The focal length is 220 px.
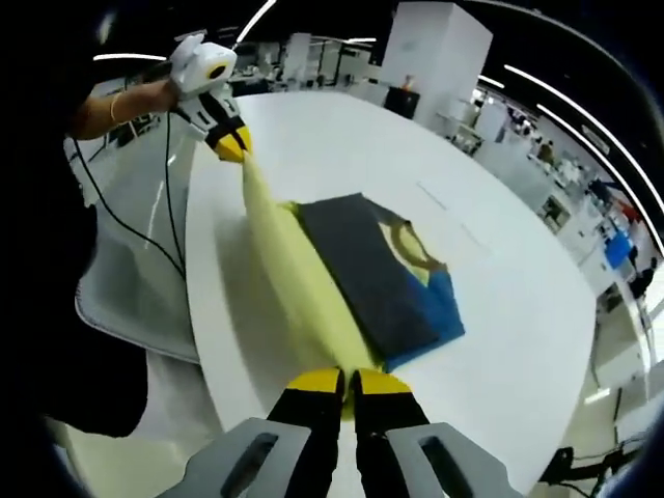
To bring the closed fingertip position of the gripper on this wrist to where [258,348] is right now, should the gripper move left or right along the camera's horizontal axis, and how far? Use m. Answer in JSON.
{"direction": "left", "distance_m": 0.112}

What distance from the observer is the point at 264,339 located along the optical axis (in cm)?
24.8

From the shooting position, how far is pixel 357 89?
1.456 meters

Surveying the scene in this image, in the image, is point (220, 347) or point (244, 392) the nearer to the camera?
point (244, 392)

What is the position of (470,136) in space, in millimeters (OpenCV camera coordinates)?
(1598, -1624, 2072)

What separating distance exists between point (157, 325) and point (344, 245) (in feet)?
0.968

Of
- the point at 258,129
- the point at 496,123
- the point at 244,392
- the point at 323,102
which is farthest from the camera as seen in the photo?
the point at 496,123

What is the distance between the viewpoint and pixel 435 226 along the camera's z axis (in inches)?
17.43

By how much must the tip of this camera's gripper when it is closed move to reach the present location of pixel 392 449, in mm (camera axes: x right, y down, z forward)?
(3, -3, -82)

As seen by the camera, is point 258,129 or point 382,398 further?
point 258,129

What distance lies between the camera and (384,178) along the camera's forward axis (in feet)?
1.738

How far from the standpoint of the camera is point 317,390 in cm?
8.4

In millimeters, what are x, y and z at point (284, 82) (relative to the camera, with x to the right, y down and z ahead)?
(-1323, -4201, 3616)

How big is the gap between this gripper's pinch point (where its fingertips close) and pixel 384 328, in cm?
15.3

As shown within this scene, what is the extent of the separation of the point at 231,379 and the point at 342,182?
1.479 ft

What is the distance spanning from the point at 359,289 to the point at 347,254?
6.4 centimetres

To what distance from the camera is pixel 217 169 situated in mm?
474

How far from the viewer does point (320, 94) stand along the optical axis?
1216 millimetres

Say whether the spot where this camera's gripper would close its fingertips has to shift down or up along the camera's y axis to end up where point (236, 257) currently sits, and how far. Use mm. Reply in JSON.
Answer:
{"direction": "up", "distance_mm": 68}

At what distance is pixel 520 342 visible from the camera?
29.0cm

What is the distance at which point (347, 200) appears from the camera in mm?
424

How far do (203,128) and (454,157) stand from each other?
36.16 inches

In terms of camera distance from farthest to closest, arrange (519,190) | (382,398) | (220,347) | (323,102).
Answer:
(323,102) → (519,190) → (220,347) → (382,398)

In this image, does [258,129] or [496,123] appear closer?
[258,129]

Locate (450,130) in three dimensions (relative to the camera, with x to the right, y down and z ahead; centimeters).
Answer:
(137.6, -173.3, 217.8)

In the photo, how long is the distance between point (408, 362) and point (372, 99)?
1.838m

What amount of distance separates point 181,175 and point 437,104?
9.766ft
